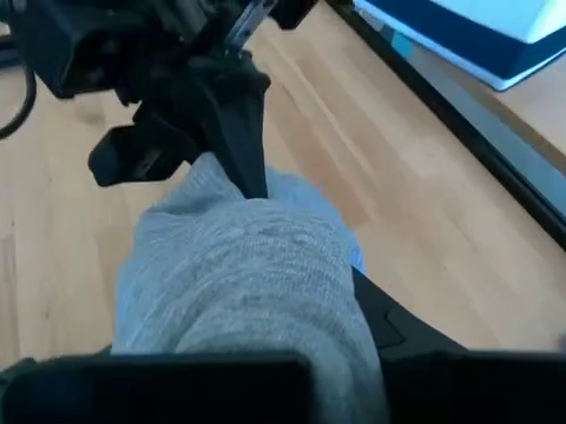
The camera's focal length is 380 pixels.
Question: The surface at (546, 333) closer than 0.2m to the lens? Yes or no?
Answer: No.

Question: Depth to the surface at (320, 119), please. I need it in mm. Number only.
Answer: 595

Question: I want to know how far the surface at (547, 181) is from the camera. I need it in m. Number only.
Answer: 0.52

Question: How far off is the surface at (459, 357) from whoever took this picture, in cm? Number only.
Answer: 4

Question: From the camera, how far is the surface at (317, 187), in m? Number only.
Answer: 0.52

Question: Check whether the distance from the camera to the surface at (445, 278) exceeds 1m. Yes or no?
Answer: No.

